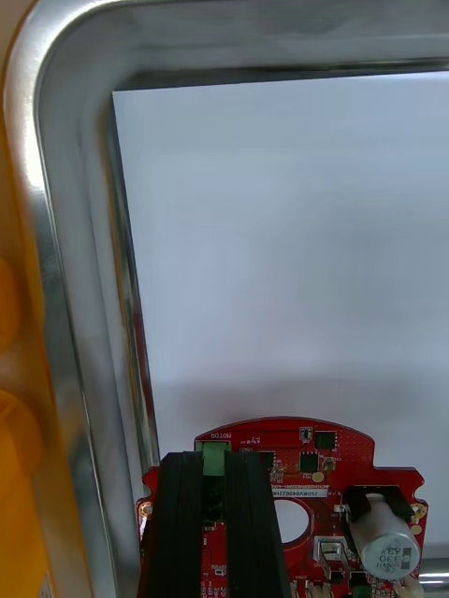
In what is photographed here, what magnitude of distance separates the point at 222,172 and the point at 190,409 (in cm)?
9.4

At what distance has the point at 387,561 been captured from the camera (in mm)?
104

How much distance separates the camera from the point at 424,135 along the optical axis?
12.3 centimetres

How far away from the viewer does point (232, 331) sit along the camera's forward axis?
0.143 metres

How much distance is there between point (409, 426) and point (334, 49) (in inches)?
5.76

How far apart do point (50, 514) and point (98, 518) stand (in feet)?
0.143

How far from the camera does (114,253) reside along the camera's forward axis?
0.131 metres

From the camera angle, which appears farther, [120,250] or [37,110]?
[120,250]

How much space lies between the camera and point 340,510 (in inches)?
4.65

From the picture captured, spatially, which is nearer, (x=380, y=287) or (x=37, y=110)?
(x=37, y=110)

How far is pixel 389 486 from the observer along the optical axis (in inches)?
4.58

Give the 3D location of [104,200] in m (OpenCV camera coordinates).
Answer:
(-0.038, -0.030, 0.124)

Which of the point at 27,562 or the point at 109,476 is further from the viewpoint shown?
the point at 27,562

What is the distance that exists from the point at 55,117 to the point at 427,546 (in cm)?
23.5

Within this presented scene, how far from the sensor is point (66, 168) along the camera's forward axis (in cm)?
10.8

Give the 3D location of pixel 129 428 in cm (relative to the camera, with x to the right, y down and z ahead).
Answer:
(-3.4, 5.5, 14.5)

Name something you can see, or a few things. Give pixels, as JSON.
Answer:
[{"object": "circuit board", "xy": [308, 472]}]

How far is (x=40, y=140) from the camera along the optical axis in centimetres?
9.9
